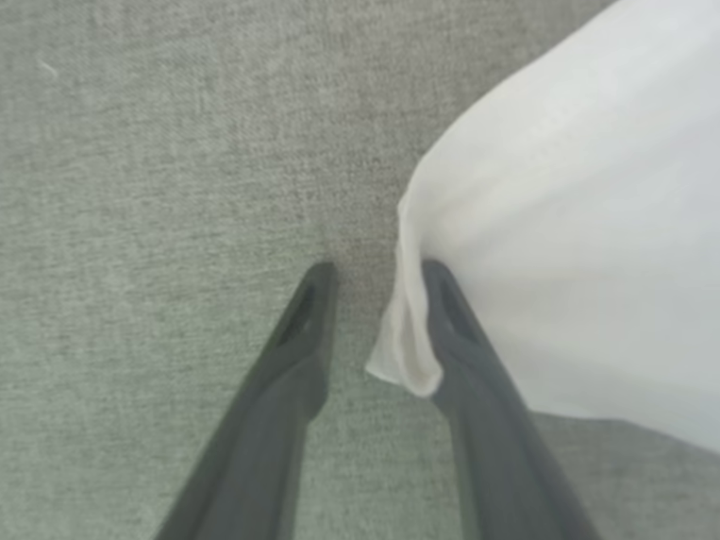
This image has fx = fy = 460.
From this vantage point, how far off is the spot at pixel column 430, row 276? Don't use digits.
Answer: nine centimetres
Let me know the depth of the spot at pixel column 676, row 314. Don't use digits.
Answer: nine centimetres
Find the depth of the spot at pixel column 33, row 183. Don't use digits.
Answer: twelve centimetres
